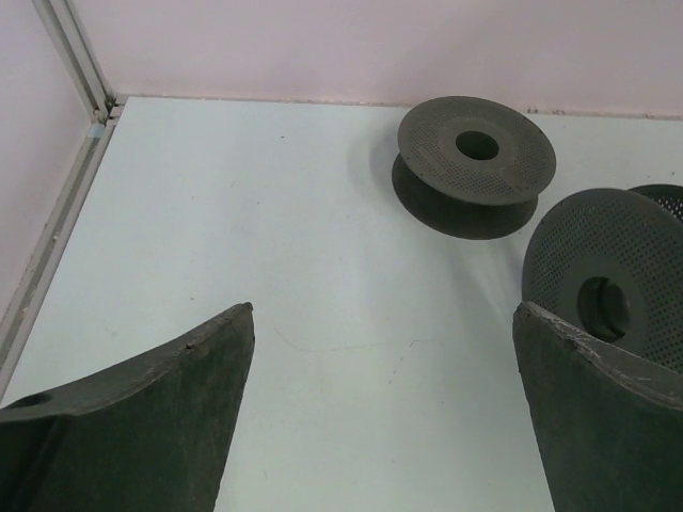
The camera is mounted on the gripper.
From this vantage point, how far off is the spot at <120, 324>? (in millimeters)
473 mm
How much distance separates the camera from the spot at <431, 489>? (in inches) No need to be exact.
15 in
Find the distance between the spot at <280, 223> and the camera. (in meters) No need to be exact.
0.56 m
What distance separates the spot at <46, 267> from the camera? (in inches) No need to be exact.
20 in
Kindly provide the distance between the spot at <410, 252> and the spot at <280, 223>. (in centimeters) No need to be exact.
16 cm
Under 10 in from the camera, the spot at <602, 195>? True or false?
False
